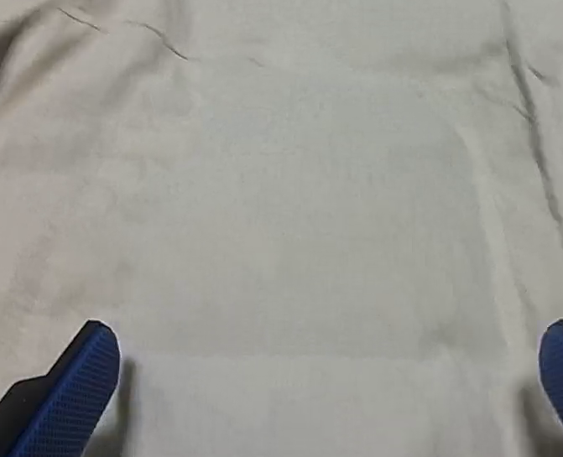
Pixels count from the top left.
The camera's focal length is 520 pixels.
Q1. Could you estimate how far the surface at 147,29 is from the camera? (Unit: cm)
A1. 21.5 centimeters

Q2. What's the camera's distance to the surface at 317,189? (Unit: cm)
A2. 17.7 centimeters

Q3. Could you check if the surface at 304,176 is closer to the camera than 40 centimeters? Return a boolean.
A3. true

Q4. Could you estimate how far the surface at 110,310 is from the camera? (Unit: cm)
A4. 15.0 centimeters

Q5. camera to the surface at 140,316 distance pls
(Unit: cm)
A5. 15.0 centimeters

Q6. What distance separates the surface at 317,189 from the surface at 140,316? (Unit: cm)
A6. 7.3 centimeters

